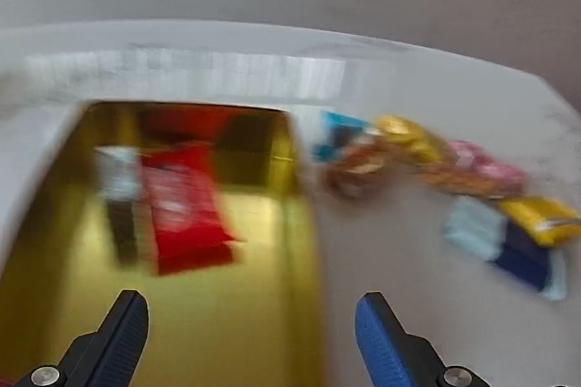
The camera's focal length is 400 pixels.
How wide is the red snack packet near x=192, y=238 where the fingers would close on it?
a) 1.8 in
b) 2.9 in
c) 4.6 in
a
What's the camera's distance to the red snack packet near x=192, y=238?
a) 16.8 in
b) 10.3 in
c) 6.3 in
b
